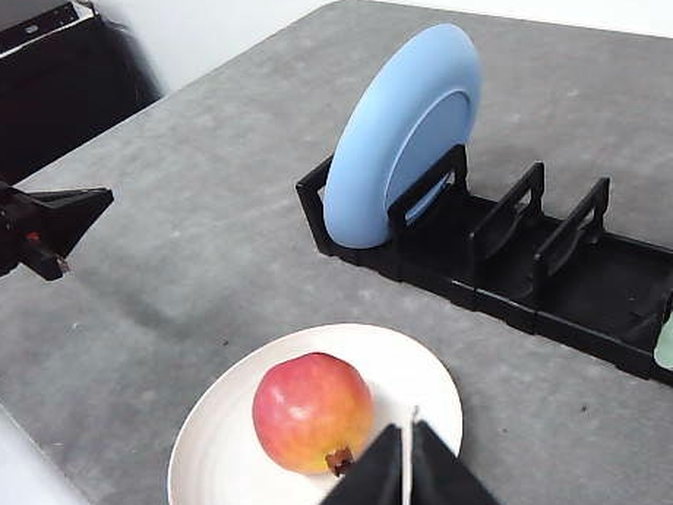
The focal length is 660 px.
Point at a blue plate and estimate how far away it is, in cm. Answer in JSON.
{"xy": [416, 111], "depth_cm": 48.0}
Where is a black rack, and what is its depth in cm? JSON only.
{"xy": [578, 284], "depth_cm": 52.7}
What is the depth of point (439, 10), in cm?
98.3
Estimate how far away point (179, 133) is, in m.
0.855
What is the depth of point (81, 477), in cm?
48.7
